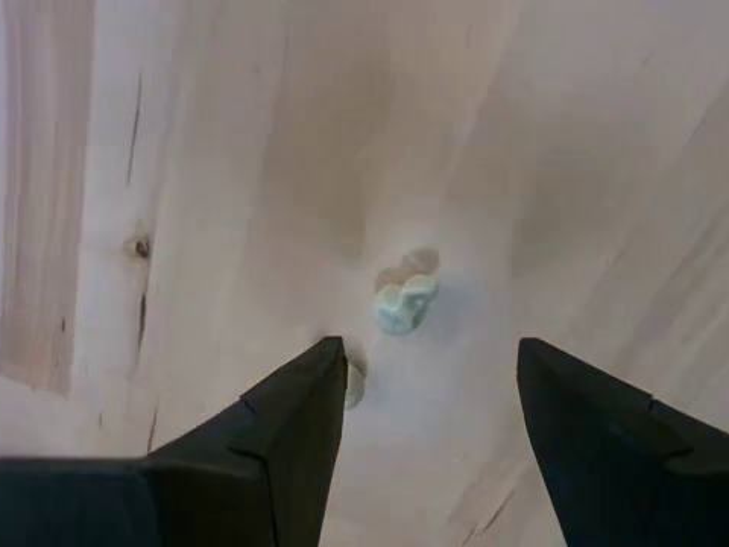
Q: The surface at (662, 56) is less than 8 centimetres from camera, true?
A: no
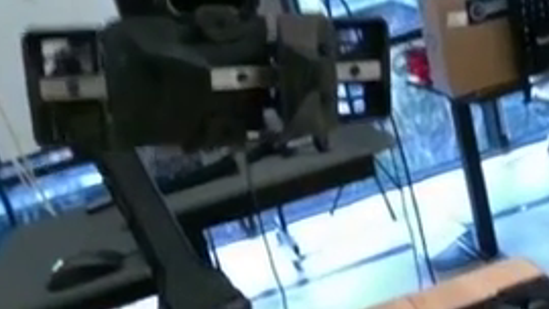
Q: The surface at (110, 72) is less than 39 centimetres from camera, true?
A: yes
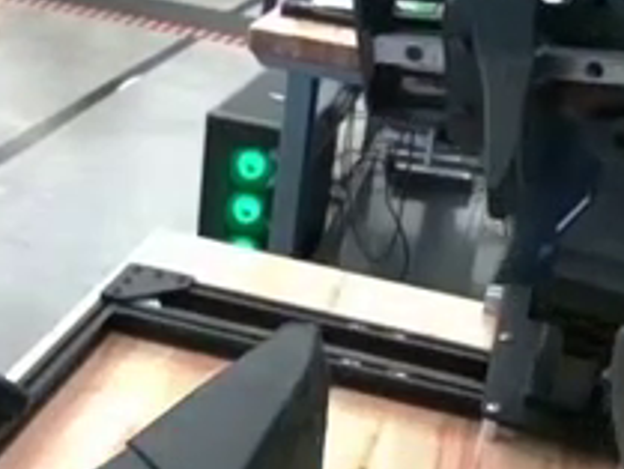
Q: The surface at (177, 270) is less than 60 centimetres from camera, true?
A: no
